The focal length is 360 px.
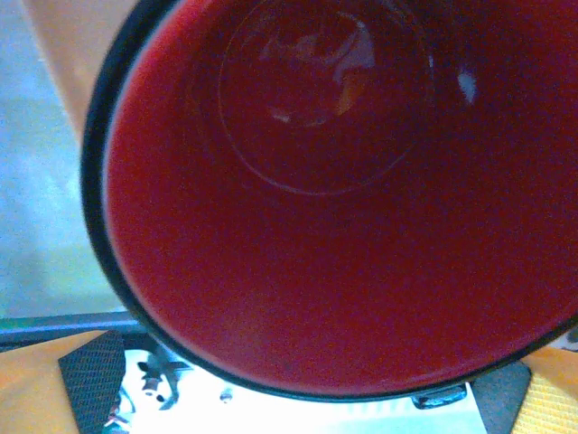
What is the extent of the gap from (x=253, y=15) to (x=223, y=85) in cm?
2.3

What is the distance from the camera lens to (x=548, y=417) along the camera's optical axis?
0.226 feet

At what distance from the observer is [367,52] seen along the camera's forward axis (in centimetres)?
11.6

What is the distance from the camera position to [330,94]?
121 millimetres

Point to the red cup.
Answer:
(316, 226)

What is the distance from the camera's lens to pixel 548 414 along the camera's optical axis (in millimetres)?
69

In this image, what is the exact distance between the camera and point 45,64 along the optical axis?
0.367ft

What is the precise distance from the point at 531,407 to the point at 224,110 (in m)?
0.115

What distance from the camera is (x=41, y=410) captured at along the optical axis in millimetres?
69

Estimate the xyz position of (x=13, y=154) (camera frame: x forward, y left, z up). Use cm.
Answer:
(13.6, 10.7, 2.4)

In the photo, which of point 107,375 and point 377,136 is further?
point 377,136

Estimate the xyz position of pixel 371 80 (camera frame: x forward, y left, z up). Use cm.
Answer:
(12.0, -2.8, 4.6)

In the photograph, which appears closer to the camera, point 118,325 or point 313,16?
point 313,16

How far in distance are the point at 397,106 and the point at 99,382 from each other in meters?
0.122

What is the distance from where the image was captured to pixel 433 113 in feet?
0.387

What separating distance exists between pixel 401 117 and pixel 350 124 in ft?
0.058

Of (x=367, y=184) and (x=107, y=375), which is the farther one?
(x=367, y=184)

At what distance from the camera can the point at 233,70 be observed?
116 millimetres
